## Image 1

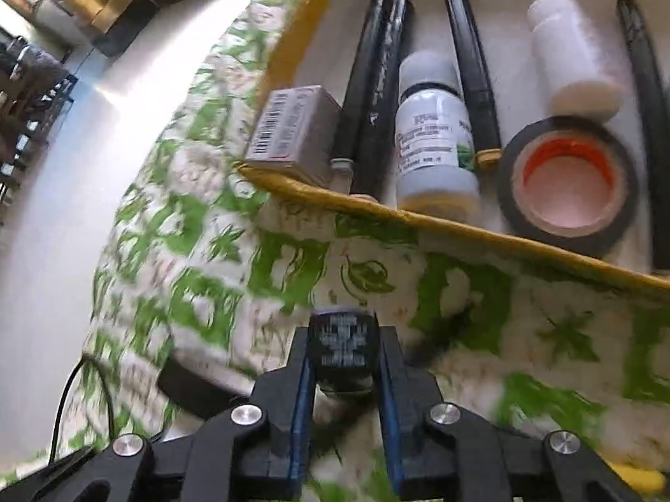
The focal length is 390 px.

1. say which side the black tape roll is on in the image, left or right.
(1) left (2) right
(2) right
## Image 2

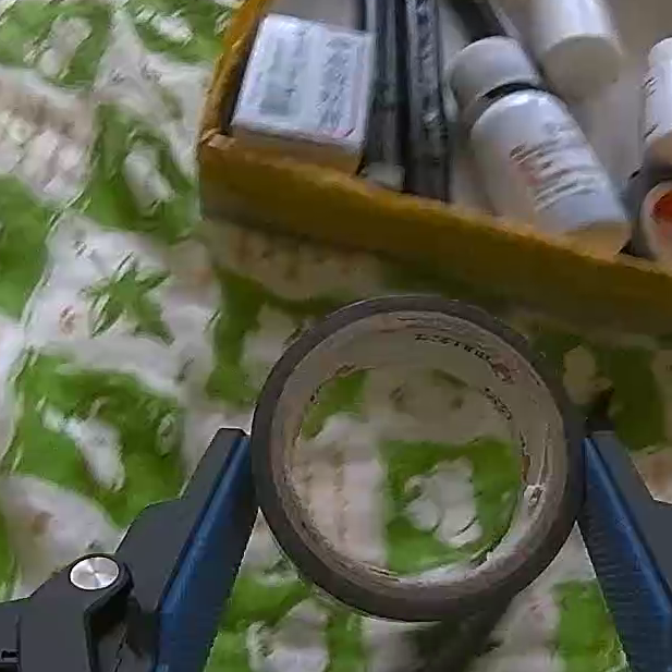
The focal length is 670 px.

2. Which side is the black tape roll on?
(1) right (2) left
(1) right
